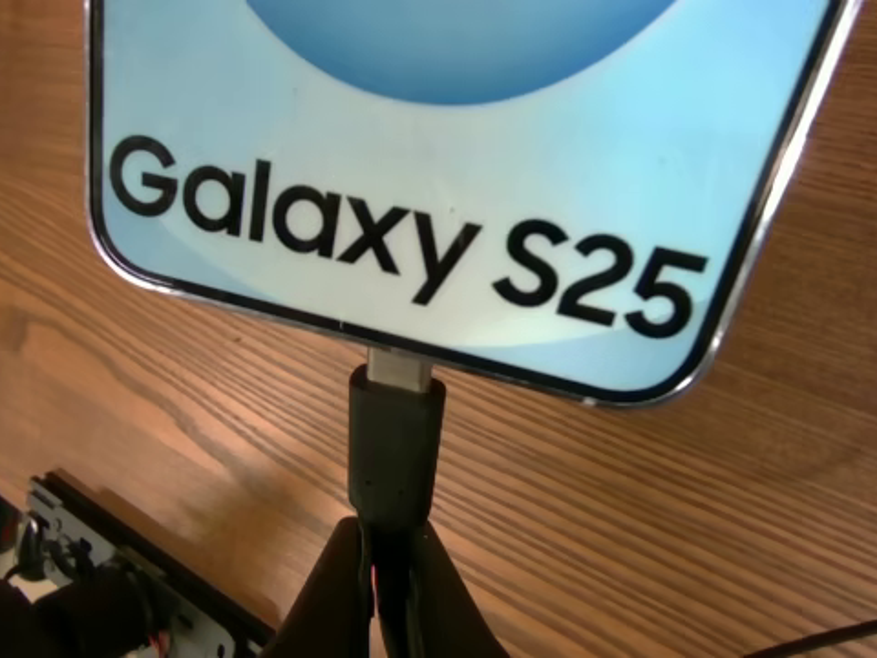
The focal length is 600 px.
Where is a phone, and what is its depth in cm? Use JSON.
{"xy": [463, 181], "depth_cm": 5.7}
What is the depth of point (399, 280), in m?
0.061
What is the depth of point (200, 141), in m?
0.061
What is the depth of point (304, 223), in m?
0.061
